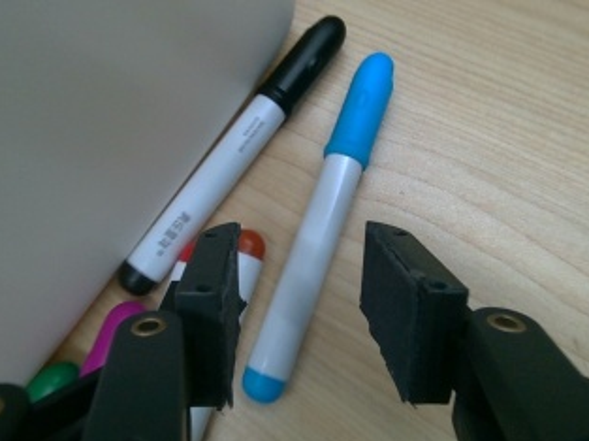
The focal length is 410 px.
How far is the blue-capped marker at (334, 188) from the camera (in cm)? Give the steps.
Physical size ≈ 13.1 cm
Opposite edges: (257, 401), (383, 56)
Apparent size = √((383 - 257)² + (401 - 56)²) = 367 px
Distance from the camera = focal length · physical size / apparent size = 410 · 13.1 / 367 = 14.6 cm
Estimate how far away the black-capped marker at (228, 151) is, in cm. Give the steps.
Physical size ≈ 1.3 cm
Opposite edges: (218, 143), (247, 165)
Apparent size = √((247 - 218)² + (165 - 143)²) = 36 px
Distance from the camera = focal length · physical size / apparent size = 410 · 1.3 / 36 = 14.8 cm
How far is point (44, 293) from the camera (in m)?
0.122
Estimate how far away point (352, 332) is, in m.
0.145
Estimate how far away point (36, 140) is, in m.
0.087
